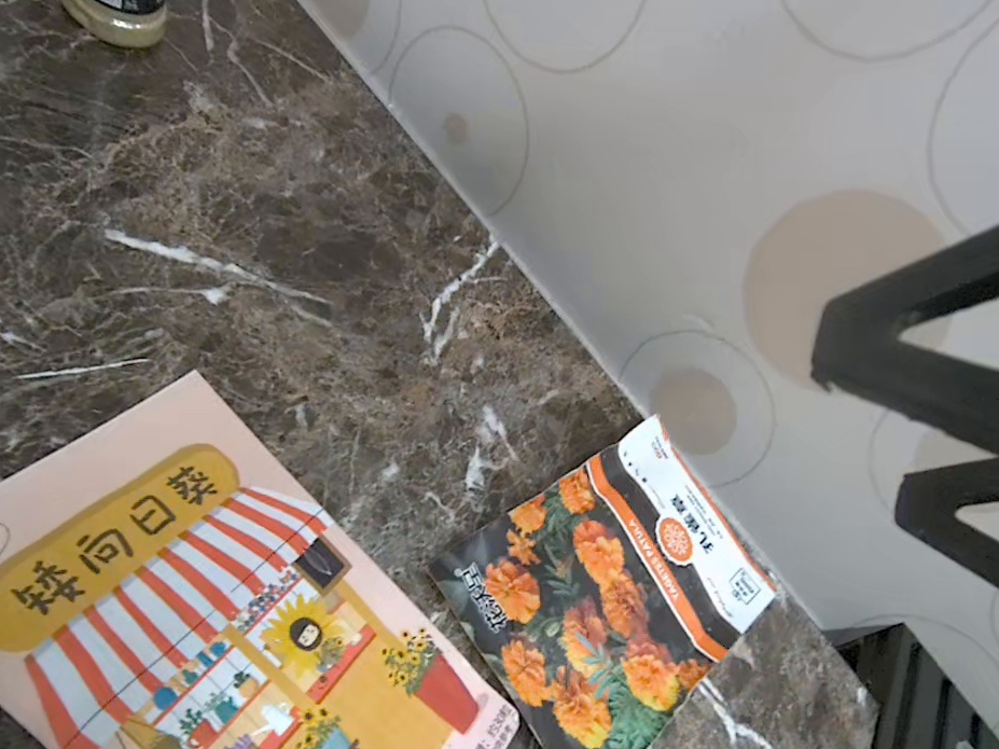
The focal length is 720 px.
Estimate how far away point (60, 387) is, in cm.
23.8
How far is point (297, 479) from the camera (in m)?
0.271
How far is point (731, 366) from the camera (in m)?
0.438
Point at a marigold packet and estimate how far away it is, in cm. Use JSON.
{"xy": [605, 593], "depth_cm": 33.0}
